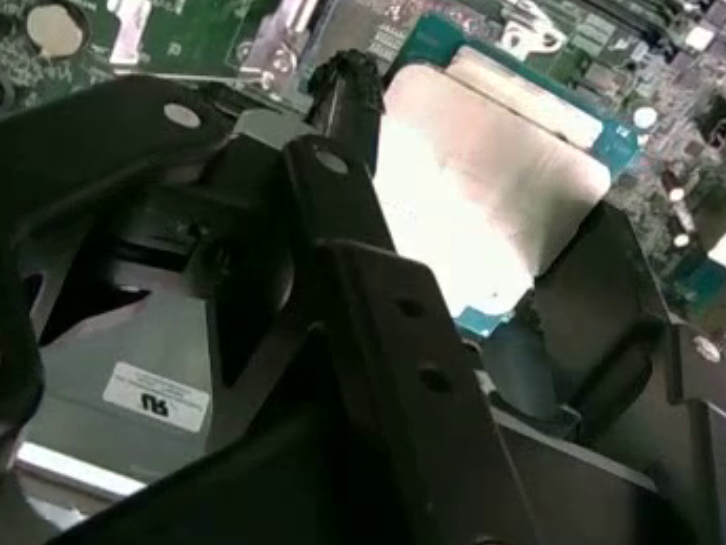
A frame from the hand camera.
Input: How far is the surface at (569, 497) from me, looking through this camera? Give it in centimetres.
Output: 9 centimetres
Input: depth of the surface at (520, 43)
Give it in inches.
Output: 11 inches
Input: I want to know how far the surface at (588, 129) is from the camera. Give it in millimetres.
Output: 143 millimetres
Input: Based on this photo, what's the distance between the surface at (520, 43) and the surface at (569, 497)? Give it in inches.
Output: 9 inches
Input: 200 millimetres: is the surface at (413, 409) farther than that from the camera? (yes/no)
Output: no
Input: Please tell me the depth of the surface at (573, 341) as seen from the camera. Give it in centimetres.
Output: 14 centimetres
